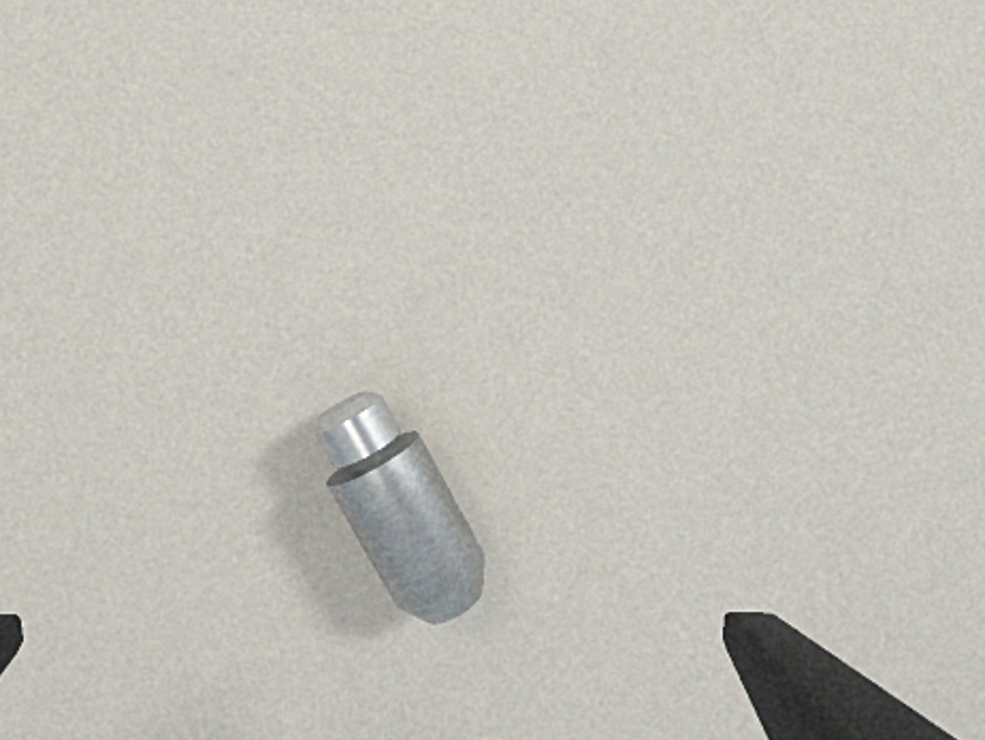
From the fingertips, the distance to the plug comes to 7cm.
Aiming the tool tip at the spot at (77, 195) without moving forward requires 7cm to the left and 5cm up.
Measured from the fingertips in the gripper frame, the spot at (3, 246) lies 9cm to the left, 4cm up and 10cm forward.
